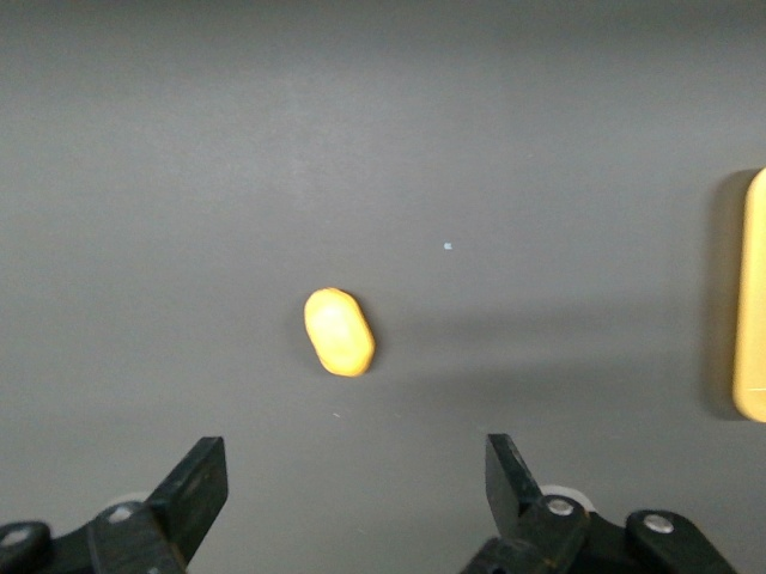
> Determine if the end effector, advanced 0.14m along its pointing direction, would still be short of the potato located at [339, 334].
yes
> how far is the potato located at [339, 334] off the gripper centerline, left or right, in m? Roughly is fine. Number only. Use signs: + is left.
+0.04
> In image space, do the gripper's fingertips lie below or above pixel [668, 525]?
above
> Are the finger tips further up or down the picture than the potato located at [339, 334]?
down
